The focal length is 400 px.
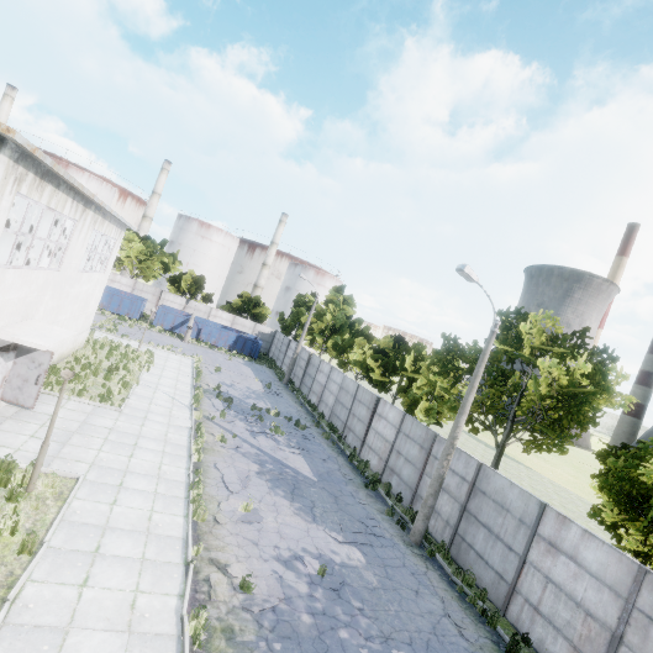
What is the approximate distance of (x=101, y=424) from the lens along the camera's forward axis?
1513 centimetres

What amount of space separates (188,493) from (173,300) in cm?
3958

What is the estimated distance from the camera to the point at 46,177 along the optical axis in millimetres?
11472

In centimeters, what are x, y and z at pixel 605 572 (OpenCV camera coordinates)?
(724, 639, 1018)

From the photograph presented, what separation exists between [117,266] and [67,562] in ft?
164

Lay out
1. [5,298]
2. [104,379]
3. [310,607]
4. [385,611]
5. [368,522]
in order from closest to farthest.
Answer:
[310,607] → [385,611] → [5,298] → [368,522] → [104,379]

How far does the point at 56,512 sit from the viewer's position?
9.52 meters

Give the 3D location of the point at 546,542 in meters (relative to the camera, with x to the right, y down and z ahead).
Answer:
(6.60, 6.51, 11.79)

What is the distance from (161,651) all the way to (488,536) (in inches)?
430

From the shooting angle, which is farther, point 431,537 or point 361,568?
point 431,537

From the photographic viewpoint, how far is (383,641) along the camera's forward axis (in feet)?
30.5

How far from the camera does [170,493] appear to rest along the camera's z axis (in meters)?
12.2

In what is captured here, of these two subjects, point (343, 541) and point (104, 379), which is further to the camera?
point (104, 379)

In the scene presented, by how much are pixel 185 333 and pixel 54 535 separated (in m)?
32.7

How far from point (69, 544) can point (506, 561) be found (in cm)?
1252

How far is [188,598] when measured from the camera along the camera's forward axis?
325 inches

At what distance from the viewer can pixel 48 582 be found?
24.9 feet

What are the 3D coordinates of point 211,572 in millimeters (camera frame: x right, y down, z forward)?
(-2775, 5953, 9467)

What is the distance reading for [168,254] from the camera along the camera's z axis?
171ft

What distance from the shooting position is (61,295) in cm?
1661

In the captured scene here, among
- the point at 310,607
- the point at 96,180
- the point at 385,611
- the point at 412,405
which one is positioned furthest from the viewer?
the point at 96,180

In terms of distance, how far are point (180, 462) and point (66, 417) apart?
15.0ft

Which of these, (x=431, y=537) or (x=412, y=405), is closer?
(x=431, y=537)
